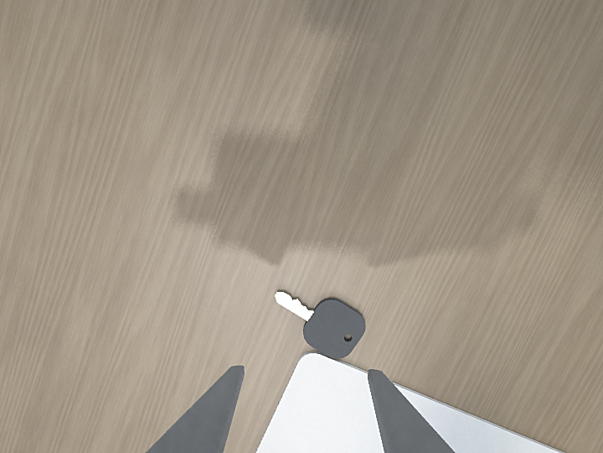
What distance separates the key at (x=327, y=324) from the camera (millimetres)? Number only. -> 198
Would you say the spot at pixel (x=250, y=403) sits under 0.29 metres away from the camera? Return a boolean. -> true
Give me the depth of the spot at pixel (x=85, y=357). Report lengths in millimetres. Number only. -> 206
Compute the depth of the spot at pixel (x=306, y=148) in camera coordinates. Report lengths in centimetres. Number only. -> 18.7
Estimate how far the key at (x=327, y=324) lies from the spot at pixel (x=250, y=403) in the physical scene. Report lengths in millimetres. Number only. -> 60
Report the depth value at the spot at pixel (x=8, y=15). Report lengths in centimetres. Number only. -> 17.8
